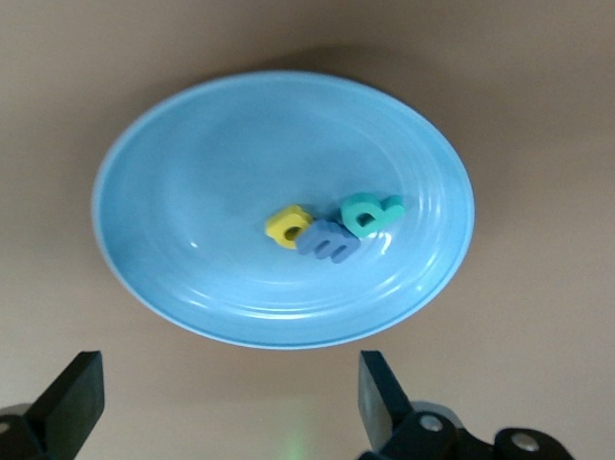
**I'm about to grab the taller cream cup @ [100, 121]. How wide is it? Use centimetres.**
no taller cream cup in view

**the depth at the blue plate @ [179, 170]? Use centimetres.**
22.4 centimetres

